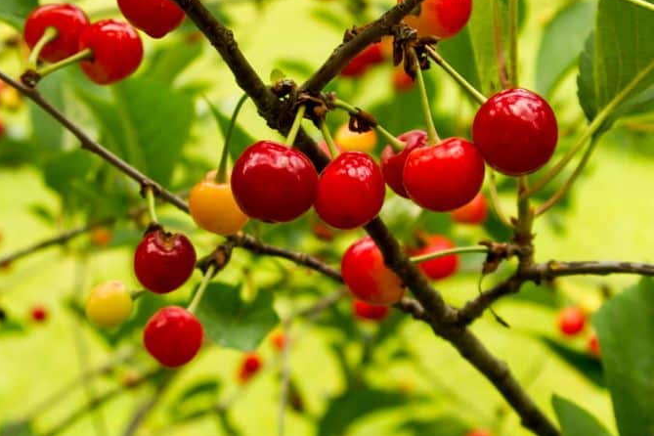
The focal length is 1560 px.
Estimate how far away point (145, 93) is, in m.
0.52
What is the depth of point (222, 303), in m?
0.47
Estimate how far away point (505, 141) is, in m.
0.35
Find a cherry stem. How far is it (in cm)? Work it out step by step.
Location: (227, 141)
Edges: (218, 182), (243, 94)
Apparent span = √((243 − 218)² + (182 − 94)²) = 91 px
Actual span ≈ 2.3 cm
Depth = focal length × actual span ÷ apparent span = 1560 × 2.3 ÷ 91 = 39.4 cm
